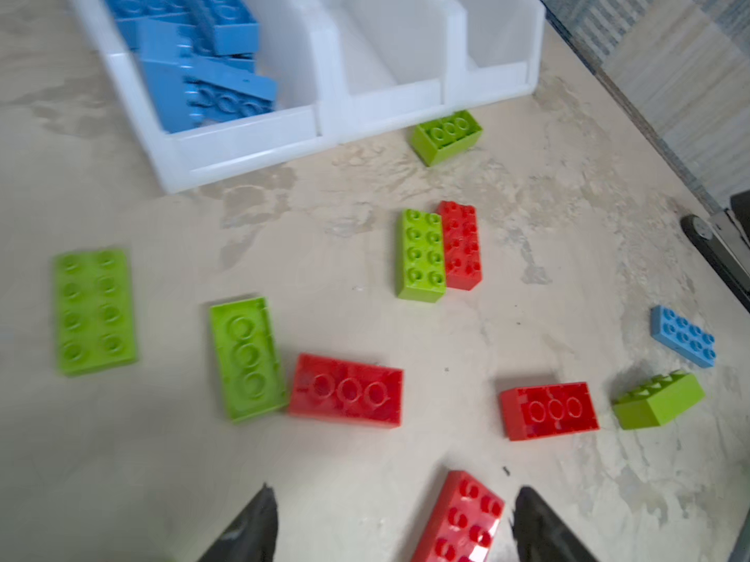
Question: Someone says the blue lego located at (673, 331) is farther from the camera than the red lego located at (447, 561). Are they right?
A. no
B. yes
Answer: B

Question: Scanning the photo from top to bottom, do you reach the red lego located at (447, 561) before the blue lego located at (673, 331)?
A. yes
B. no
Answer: B

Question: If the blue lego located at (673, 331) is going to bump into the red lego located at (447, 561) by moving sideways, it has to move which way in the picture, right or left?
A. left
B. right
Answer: A

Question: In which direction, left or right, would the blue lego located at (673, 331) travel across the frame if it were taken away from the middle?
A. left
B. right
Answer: B

